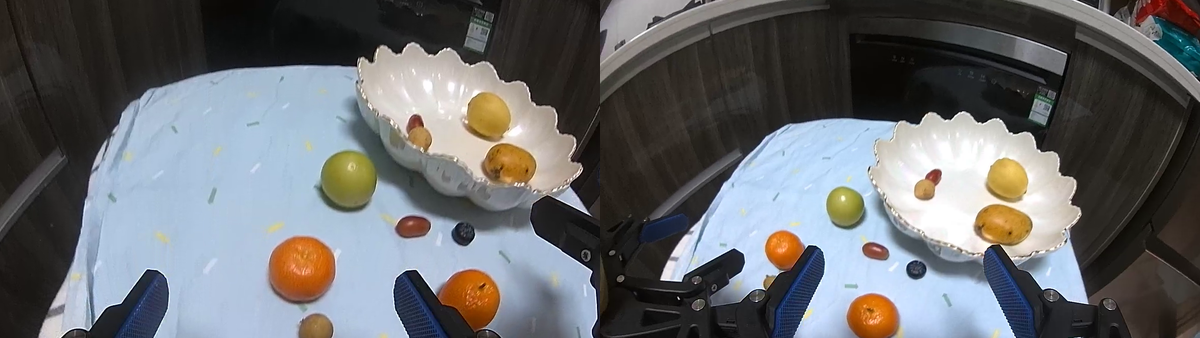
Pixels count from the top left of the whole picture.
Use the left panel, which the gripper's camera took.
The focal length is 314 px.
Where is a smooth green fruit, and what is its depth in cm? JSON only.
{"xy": [347, 179], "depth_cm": 24.9}
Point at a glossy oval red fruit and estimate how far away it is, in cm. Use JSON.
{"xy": [412, 227], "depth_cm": 24.6}
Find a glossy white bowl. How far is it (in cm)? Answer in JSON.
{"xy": [402, 81], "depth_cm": 37.9}
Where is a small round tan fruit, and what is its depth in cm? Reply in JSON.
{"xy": [316, 330], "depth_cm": 18.0}
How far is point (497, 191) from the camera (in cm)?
21.0
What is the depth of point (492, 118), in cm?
31.2
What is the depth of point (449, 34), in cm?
46.8
